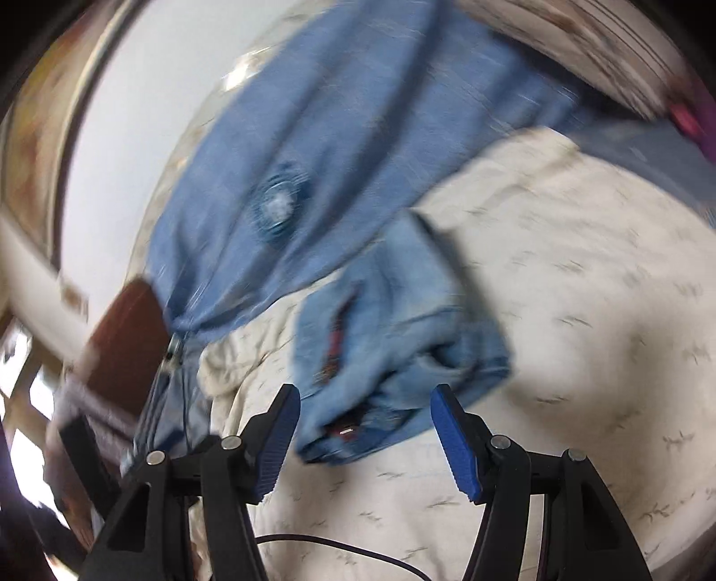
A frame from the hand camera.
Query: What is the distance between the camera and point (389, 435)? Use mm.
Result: 217mm
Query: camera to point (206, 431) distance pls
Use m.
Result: 0.497m
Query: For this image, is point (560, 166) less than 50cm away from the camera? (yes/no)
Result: yes
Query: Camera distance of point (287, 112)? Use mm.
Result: 387mm
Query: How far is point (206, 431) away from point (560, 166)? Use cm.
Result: 77.0cm
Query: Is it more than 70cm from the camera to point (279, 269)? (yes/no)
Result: no
